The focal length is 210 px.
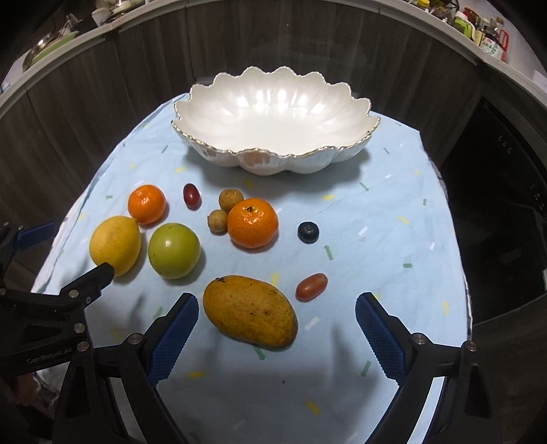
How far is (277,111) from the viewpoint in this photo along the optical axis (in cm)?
32.7

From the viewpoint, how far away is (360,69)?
455 millimetres

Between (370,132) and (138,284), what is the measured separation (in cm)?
31.2

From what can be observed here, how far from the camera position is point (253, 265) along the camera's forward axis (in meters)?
0.193

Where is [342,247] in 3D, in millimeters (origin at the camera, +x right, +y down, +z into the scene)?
(66, 12, 205)

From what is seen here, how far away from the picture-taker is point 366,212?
22.7 centimetres

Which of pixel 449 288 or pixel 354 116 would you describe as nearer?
pixel 449 288

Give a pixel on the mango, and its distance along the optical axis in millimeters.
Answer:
[250,310], 140 millimeters

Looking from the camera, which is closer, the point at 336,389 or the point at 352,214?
the point at 336,389

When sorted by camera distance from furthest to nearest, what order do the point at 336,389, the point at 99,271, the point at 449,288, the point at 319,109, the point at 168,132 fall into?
the point at 319,109 > the point at 168,132 > the point at 449,288 > the point at 336,389 > the point at 99,271

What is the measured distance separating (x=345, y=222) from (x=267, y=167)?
0.101 meters

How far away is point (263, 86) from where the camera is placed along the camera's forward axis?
32.1cm

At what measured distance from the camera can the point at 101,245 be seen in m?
0.141

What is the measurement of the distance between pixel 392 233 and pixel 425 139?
657 millimetres

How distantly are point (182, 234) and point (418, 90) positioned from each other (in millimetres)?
755

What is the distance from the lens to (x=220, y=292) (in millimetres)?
145

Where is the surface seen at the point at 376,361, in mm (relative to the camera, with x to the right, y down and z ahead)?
(89, 112, 147)

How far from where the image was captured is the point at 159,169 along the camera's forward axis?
25.0 centimetres
